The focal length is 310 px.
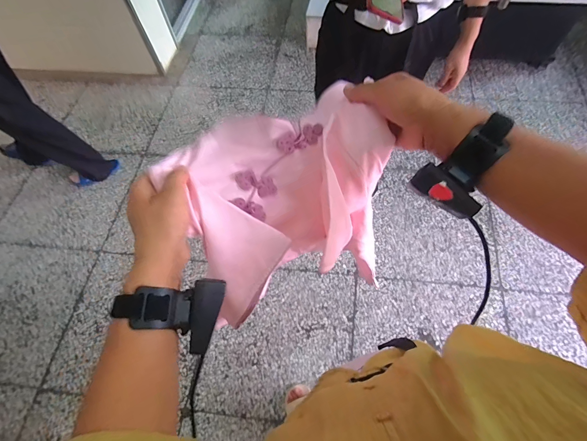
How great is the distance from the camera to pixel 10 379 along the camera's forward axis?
4.031 feet

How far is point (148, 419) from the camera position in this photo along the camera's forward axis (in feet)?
0.798

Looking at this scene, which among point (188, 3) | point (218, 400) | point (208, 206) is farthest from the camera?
point (188, 3)

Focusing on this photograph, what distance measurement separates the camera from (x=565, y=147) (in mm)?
261

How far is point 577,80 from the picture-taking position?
5.863 ft

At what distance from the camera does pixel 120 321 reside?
0.267 metres

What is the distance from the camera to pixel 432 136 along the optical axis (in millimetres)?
321

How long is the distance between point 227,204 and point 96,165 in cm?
154.4

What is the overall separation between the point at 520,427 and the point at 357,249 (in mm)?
332

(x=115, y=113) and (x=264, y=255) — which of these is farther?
(x=115, y=113)

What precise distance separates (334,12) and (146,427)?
35.91 inches

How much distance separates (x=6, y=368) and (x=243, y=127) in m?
1.545

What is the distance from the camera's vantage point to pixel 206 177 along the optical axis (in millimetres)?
366

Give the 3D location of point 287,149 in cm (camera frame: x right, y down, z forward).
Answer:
(-0.8, -8.4, 37.3)

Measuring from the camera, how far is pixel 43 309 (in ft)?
4.422

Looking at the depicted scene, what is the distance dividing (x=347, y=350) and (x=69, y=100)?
84.24 inches

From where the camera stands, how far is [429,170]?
323mm

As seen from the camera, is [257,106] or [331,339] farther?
[257,106]

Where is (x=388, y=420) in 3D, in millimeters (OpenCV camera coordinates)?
(73, 153, 241)

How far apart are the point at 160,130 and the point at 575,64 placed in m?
2.429

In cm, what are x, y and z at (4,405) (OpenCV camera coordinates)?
(-109.6, 70.3, 119.3)

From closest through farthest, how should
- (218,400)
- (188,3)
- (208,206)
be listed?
(208,206) < (218,400) < (188,3)

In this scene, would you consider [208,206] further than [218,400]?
No
